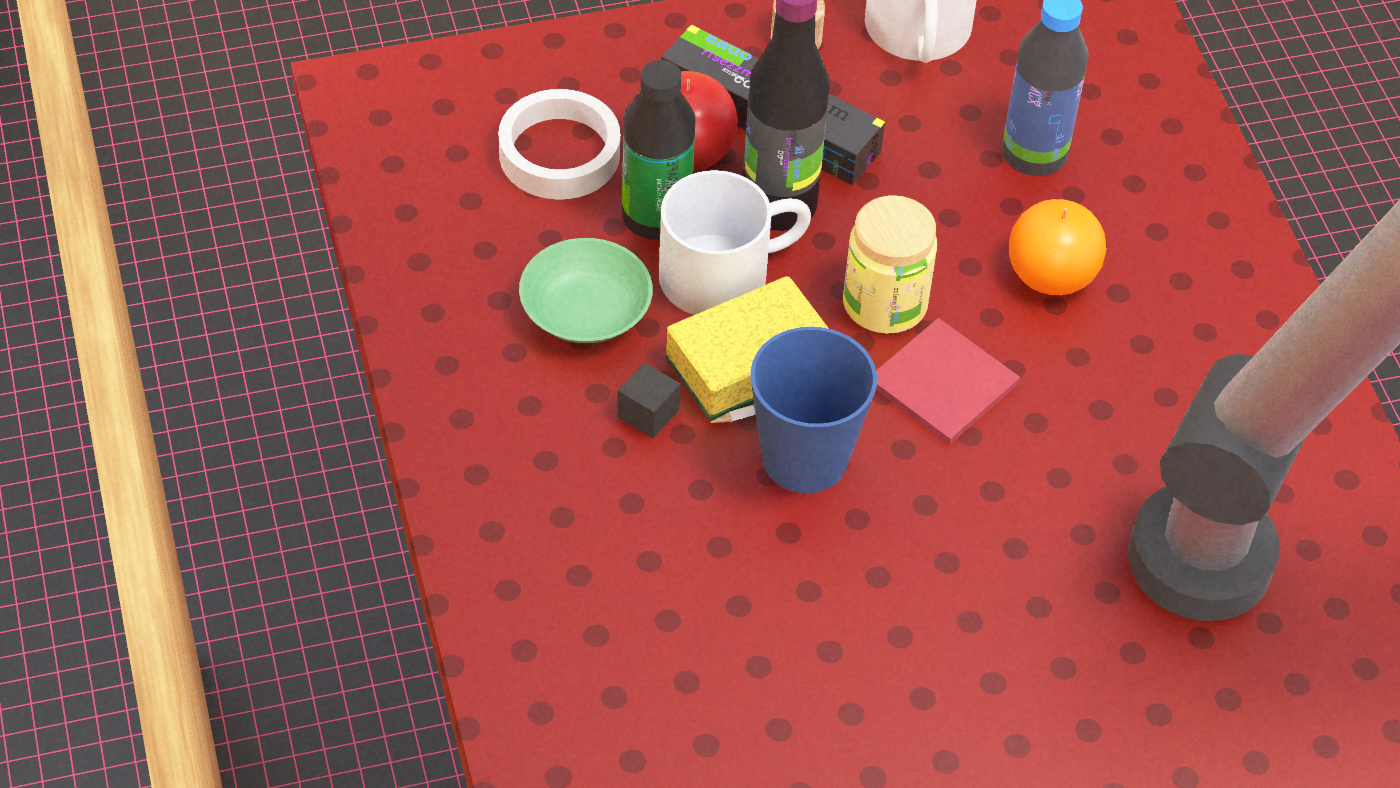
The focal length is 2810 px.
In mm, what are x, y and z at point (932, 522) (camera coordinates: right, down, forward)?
(168, 93, 2033)

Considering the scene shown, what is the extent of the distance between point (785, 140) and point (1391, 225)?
0.570 m

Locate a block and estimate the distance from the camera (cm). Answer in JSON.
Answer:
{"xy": [648, 400], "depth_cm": 204.9}

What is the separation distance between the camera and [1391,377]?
10.588 feet

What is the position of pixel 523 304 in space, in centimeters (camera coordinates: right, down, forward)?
(-13.2, -6.7, 210.9)

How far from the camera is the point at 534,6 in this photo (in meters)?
3.540

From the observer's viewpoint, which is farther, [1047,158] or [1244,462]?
[1047,158]

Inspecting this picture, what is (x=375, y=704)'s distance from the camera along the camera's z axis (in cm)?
291.9

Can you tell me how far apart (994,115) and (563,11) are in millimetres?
1348

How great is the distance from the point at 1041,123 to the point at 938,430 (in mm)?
280

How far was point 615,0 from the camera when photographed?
3551 millimetres

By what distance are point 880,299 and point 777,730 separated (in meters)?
0.358

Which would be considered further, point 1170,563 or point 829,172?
point 829,172

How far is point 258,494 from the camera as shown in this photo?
3.074 m

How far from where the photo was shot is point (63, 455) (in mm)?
3096

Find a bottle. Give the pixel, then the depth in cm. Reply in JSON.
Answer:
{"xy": [788, 112], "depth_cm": 208.8}

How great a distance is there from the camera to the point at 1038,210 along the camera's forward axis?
2.134 meters

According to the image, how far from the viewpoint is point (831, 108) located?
222.6 centimetres

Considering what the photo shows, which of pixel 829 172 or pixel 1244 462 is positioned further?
pixel 829 172
